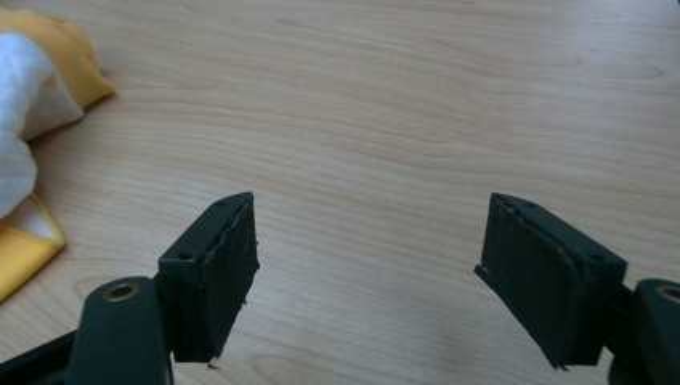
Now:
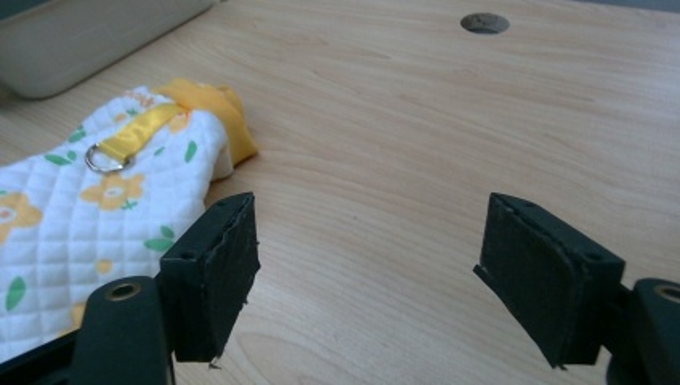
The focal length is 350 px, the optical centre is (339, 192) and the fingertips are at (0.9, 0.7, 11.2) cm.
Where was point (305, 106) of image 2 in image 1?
[173, 41]
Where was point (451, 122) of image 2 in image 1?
[334, 38]
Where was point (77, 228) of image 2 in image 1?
out of view
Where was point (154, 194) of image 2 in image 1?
out of view
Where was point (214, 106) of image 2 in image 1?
[35, 34]
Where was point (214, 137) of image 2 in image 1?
[24, 60]
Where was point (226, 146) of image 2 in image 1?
[55, 77]
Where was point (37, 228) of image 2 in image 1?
out of view
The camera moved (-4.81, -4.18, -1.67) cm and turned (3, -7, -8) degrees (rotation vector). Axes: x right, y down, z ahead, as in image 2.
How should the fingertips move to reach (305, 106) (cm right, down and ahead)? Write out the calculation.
In image 1: (173, 41)
Lens distortion: small
Corrected for the turn = (173, 41) rotated by (-3, 7, 8) degrees = (245, 51)
Shift in x = 245 − 305 = -60 px
Pixels from centre = 245 − 339 = -94 px
Depth = (focal length × move right − pixels from centre × move ahead) / shift = (350 × (-4.81) − (-94) × (-1.67)) / (-60) = (-1683.5 − 156.98) / (-60) = -1840.48 / (-60) = 30.7 cm
Right of the camera = (x − centre x) × depth / focal length = (305 − 339) × 30.7 / 350 = -3.0 cm
Down from the camera = (y − centre y) × depth / focal length = (106 − 192) × 30.7 / 350 = -7.5 cm
Offset = (right, down, depth) − fingertips = (-3.0, -7.5, 30.7) − (0.9, 0.7, 11.2) = (-3.9, -8.2, 19.5) cm
If I closed now, would that point be between the fingertips? no
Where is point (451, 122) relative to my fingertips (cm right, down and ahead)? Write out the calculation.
In image 1: (334, 38)
Lens distortion: small
Corrected for the turn = (334, 38) rotated by (-3, 7, 8) degrees = (396, 62)
Shift in y = 62 − 122 = -60 px
Pixels from centre = 62 − 192 = -130 px
Depth = (focal length × move down − pixels from centre × move ahead) / shift = (350 × (-4.18) − (-130) × (-1.67)) / (-60) = (-1463 − 217.1) / (-60) = -1680.1 / (-60) = 28.0 cm
Right of the camera = (x − centre x) × depth / focal length = (451 − 339) × 28.0 / 350 = 9.0 cm
Down from the camera = (y − centre y) × depth / focal length = (122 − 192) × 28.0 / 350 = -5.6 cm
Offset = (right, down, depth) − fingertips = (9.0, -5.6, 28.0) − (0.9, 0.7, 11.2) = (8.1, -6.3, 16.8) cm
If I closed now, would that point be between the fingertips? no
